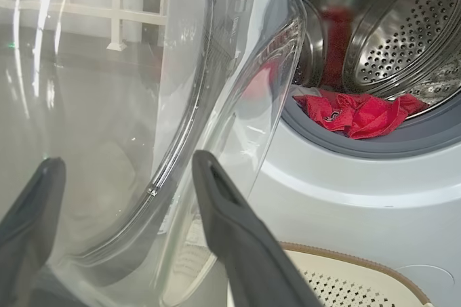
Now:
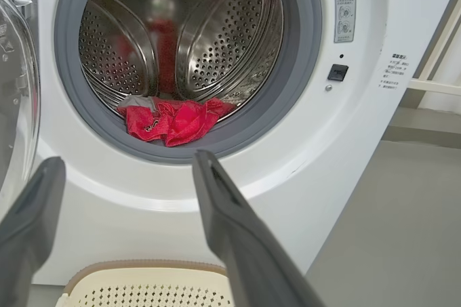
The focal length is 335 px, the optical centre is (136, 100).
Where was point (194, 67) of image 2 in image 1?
[365, 59]
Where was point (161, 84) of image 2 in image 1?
[325, 75]
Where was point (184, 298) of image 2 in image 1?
[341, 292]
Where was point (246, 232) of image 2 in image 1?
on the gripper
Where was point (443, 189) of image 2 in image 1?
out of view
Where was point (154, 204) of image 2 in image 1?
[328, 193]
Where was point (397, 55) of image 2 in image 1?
out of view
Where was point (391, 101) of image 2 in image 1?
out of view
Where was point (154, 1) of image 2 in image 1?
out of view
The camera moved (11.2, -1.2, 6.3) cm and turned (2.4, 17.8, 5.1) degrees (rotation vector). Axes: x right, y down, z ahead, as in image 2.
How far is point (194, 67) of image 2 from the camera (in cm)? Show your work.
Same point in image 1: (365, 59)
Lens distortion: too large to triangulate
Depth ≈ 76.6 cm
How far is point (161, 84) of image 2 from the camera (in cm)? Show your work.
Same point in image 1: (325, 75)
Lens distortion: small
Without the rotation = (325, 75) rotated by (-2.4, -17.8, -5.1) degrees = (203, 81)
Parallax in x = 203 − 161 = 42 px
Pixels from centre = 203 − 136 = 67 px
Depth = (focal length × move right − pixels from centre × move ahead) / parallax = (335 × 11.2 − 67 × 6.3) / 42 = (3752 − 422.1) / 42 = 3329.9 / 42 = 79.3 cm
